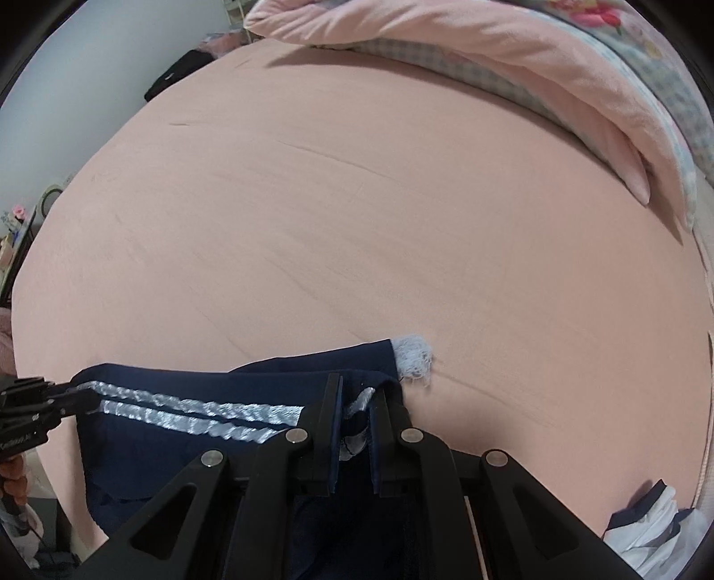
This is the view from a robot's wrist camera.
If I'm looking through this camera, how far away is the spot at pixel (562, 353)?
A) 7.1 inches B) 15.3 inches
A)
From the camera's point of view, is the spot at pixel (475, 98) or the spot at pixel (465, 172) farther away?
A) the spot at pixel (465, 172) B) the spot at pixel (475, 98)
B)
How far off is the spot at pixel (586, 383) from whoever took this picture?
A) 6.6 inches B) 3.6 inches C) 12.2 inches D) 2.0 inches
A)
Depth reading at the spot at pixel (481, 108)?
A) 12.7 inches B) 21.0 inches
A)
